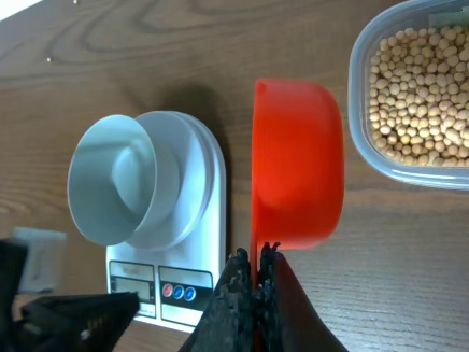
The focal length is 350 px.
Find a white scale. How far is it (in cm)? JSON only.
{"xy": [165, 265], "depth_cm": 35.2}
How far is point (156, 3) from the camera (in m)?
0.440
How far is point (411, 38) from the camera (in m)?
0.233
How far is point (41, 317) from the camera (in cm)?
24.6
